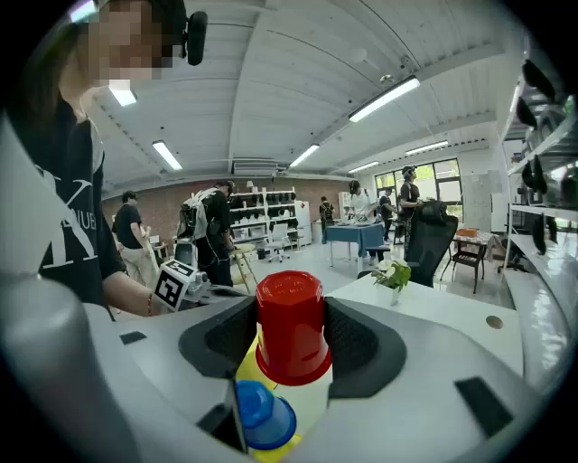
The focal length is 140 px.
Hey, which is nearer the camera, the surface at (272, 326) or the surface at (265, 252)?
the surface at (272, 326)

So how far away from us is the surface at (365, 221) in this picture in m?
approx. 2.23 m

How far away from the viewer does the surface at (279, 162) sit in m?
approx. 4.08 m

